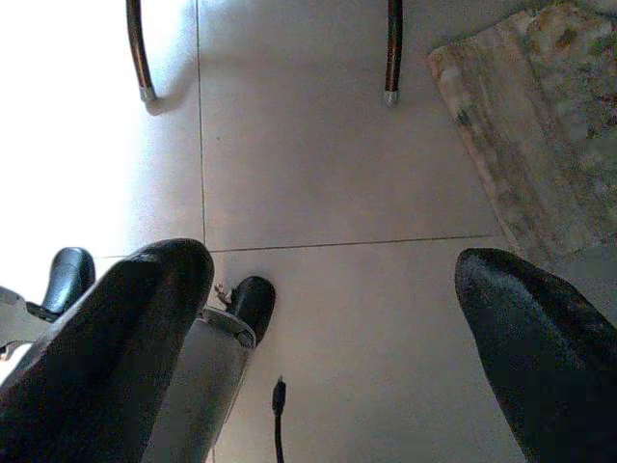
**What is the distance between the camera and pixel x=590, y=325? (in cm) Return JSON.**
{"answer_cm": 6.3}

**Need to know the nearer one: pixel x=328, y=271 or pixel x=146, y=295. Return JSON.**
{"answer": "pixel x=146, y=295"}

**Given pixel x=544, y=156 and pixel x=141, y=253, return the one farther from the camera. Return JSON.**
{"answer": "pixel x=544, y=156"}

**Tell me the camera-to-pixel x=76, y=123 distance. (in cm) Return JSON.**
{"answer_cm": 62.4}

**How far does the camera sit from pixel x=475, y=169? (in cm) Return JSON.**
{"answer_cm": 65.1}

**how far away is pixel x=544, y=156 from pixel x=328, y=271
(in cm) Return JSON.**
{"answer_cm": 40.9}

